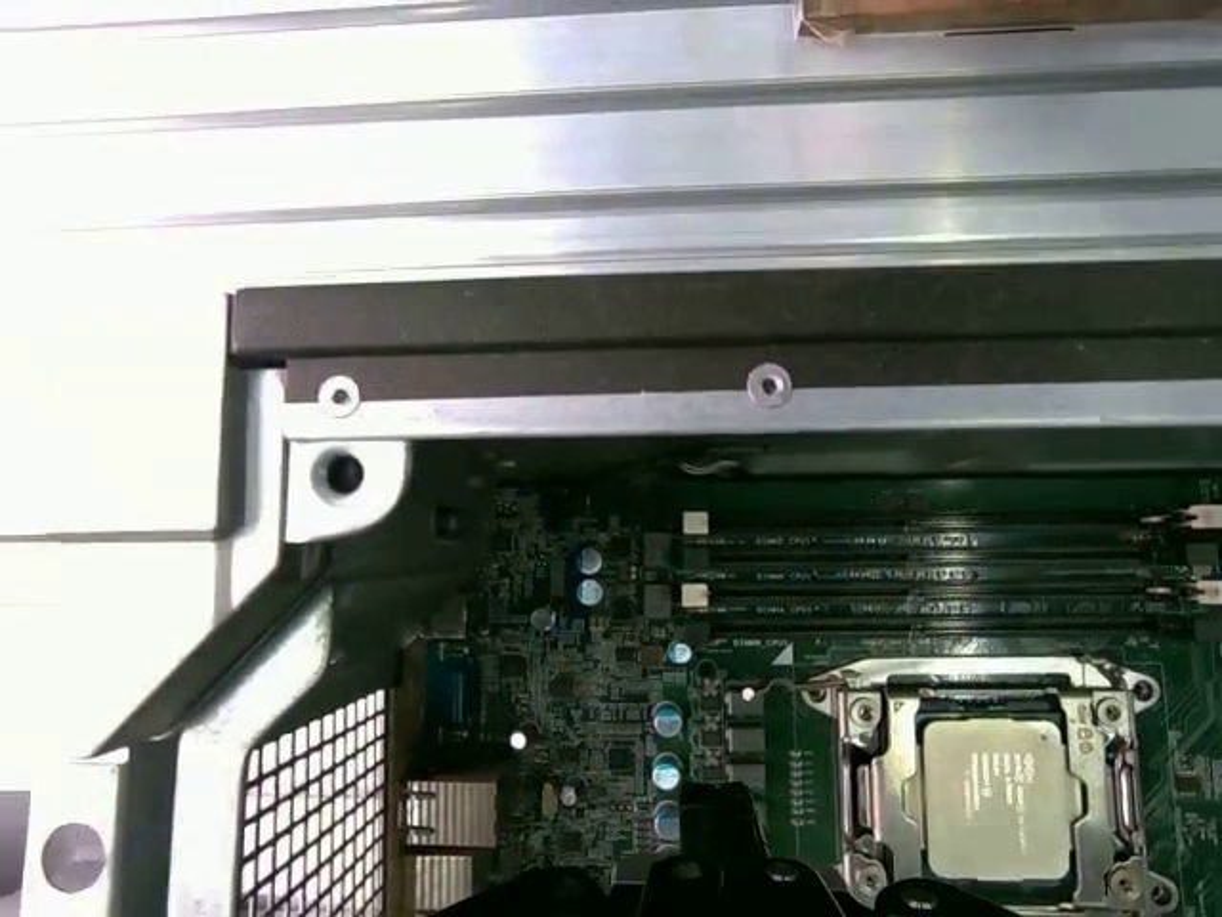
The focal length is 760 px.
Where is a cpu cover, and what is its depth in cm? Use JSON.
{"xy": [890, 803], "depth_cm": 21.3}
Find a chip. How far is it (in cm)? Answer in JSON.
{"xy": [1012, 795], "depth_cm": 21.0}
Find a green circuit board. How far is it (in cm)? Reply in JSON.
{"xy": [575, 744], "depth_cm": 22.7}
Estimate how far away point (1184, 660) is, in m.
0.219
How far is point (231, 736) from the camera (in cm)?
10.2
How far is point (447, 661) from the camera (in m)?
0.226
